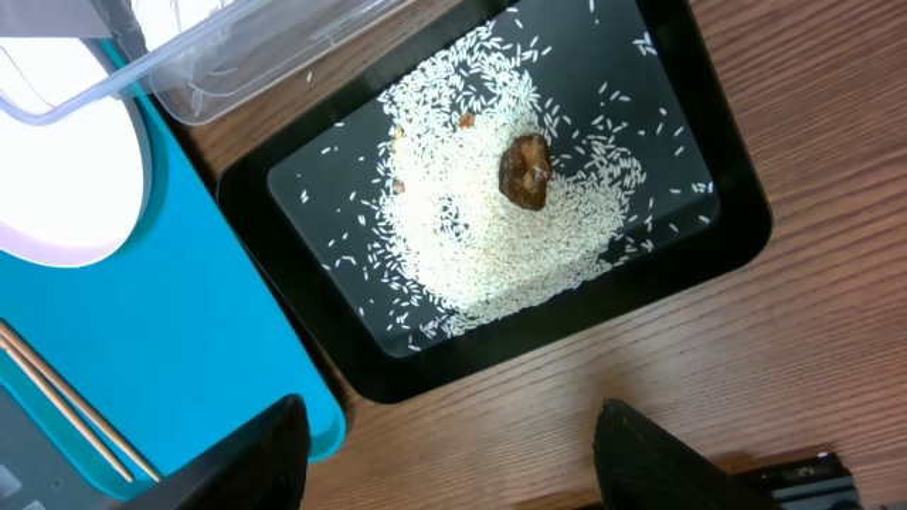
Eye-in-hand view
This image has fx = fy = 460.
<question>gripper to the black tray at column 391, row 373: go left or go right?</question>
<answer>left</answer>
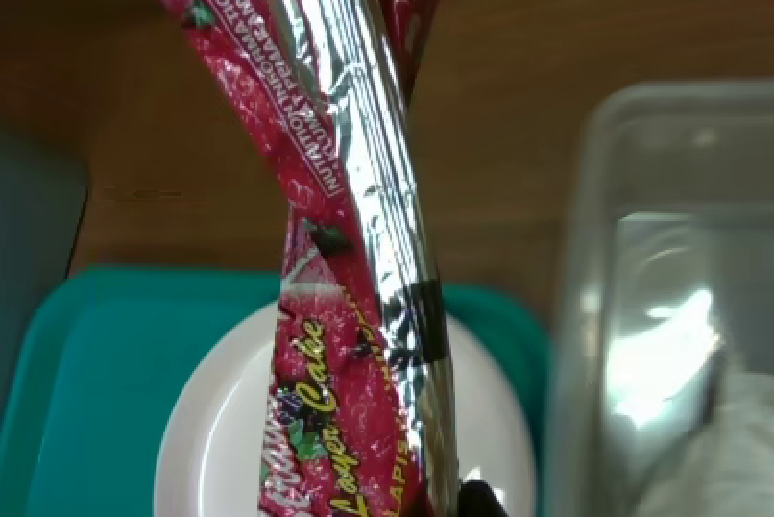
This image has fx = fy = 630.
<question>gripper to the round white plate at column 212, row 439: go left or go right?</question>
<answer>left</answer>
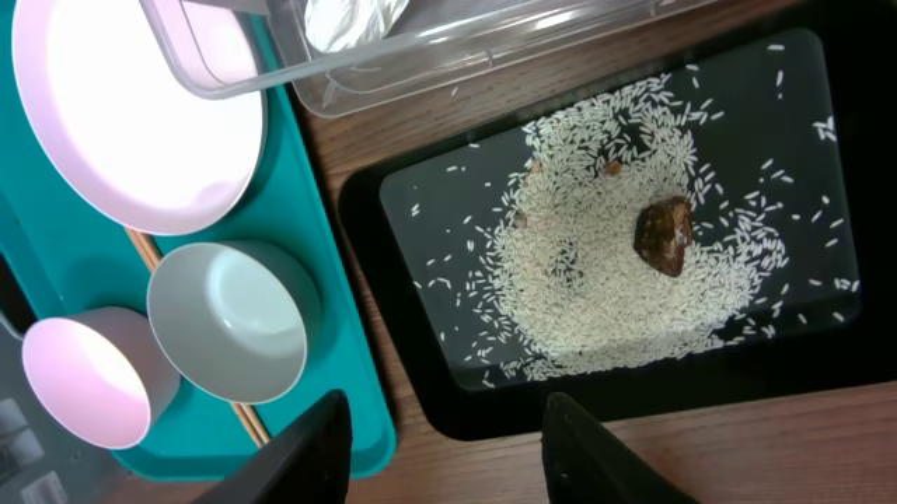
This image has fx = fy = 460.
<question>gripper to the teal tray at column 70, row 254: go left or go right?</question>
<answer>left</answer>
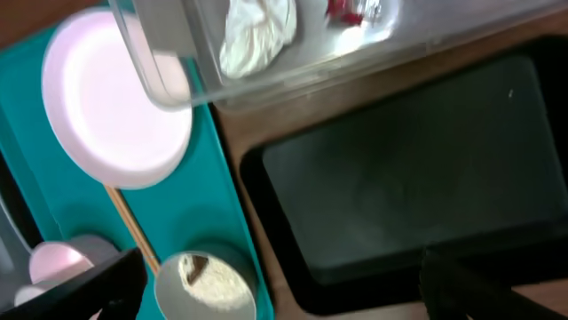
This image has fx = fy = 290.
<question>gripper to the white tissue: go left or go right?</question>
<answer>left</answer>
